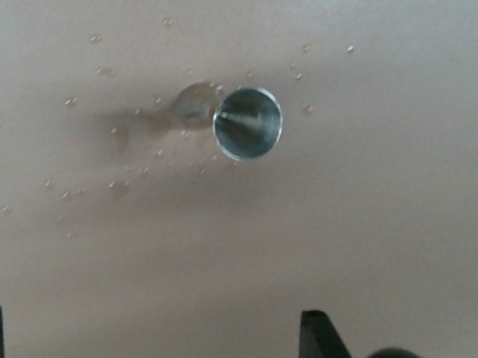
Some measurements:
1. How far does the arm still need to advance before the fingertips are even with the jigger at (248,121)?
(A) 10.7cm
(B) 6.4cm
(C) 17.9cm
(C)
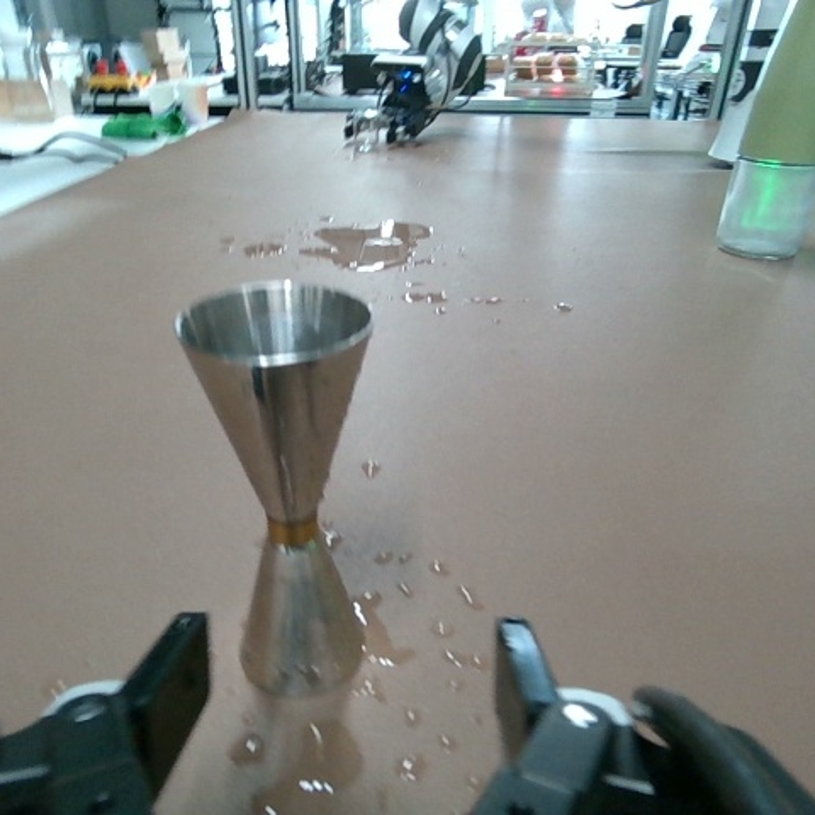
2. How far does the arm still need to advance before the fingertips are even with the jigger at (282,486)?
1.2cm
